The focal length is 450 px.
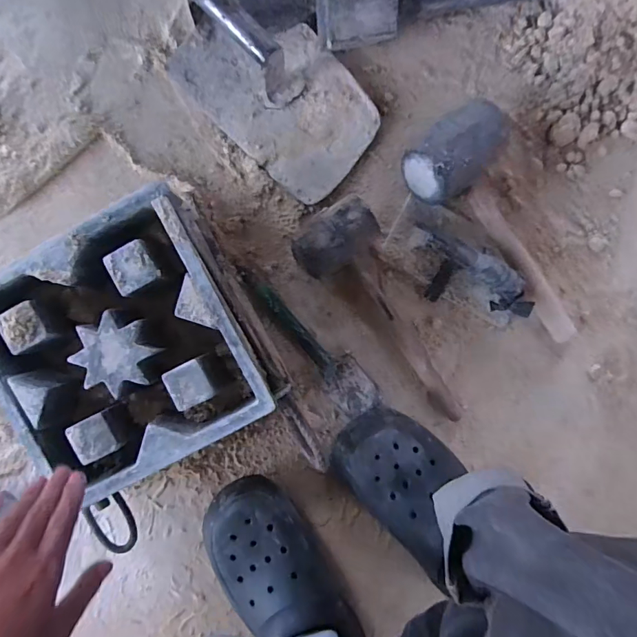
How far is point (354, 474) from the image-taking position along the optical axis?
47.8cm

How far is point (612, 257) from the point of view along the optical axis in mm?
573

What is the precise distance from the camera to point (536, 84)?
543 millimetres

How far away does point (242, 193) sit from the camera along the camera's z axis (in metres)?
0.522

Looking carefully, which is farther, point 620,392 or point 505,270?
point 620,392

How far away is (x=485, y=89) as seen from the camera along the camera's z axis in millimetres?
542

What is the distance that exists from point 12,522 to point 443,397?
1.492 ft

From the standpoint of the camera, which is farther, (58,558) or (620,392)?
(620,392)

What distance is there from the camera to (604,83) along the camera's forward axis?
1.774 feet

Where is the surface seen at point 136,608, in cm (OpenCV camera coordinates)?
(-22.6, 36.0, 50.4)

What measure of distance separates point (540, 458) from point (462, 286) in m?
0.249

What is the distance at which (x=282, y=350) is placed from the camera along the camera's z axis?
0.518 meters

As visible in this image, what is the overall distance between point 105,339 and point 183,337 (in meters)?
0.092

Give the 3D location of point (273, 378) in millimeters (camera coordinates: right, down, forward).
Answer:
(-48, 63, 454)

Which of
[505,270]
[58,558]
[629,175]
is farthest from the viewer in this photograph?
[629,175]

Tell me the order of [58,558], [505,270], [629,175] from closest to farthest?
[58,558], [505,270], [629,175]

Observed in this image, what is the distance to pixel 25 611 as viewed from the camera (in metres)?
0.267

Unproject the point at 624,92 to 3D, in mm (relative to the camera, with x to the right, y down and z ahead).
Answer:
(332, -244, 548)

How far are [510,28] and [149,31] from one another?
1.304 ft

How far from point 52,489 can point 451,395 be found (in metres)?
0.446

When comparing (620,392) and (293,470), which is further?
(620,392)

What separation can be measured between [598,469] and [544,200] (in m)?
0.345

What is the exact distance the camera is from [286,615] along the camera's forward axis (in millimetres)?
430
